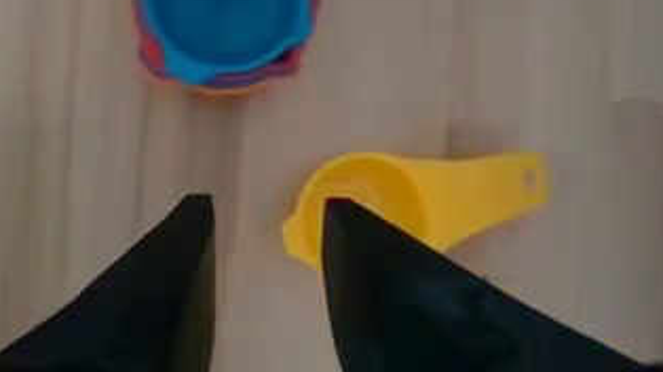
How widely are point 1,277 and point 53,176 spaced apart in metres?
0.057

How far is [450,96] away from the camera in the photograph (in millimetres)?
381

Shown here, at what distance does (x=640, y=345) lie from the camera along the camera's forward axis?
1.332 feet

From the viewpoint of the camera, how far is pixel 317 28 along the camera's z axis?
1.193ft

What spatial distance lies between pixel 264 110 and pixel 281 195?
4.5cm

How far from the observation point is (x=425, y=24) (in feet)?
1.237

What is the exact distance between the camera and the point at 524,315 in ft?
0.244

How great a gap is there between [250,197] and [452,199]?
3.96 inches

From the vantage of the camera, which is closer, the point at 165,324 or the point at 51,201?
the point at 165,324

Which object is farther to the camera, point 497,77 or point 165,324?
point 497,77

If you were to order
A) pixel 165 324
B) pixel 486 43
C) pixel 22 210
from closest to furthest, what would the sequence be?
pixel 165 324 → pixel 22 210 → pixel 486 43

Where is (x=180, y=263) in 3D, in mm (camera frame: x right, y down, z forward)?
(-17, 9, 78)

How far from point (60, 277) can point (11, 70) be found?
10.9 cm

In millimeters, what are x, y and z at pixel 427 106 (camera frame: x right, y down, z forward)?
(50, -43, 378)

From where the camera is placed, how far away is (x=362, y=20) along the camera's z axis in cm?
36.9

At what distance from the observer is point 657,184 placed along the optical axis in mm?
407

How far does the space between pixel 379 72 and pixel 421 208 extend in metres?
0.078

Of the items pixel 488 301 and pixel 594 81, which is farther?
pixel 594 81

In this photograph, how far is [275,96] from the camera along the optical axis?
0.359 metres

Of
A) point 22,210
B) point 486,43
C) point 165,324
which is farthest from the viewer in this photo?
point 486,43

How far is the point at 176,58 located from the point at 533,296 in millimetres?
231

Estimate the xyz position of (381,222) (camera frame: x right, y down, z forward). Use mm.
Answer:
(6, 5, 97)

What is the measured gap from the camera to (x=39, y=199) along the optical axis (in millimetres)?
333
